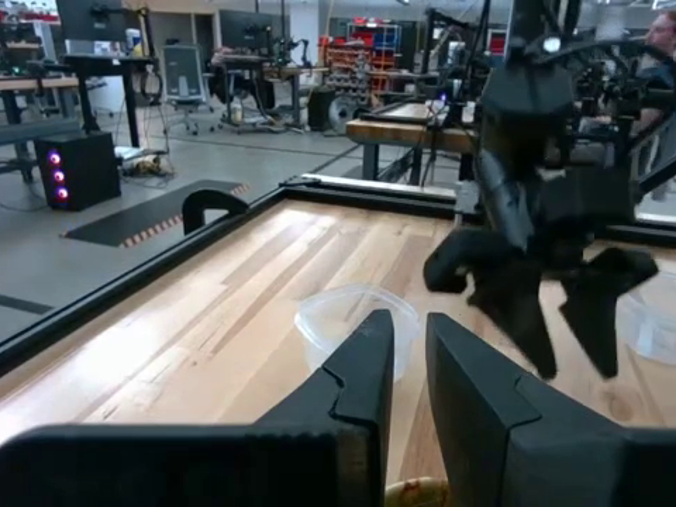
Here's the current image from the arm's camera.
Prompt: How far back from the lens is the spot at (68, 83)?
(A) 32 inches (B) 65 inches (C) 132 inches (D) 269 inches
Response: (C)

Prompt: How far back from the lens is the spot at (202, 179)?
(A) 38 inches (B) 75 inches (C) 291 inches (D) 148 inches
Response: (D)

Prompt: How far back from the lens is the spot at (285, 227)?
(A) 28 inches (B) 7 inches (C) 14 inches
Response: (A)

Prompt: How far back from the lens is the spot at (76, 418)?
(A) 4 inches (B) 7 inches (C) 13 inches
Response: (C)

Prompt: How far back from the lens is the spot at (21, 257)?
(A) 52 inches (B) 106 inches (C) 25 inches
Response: (B)

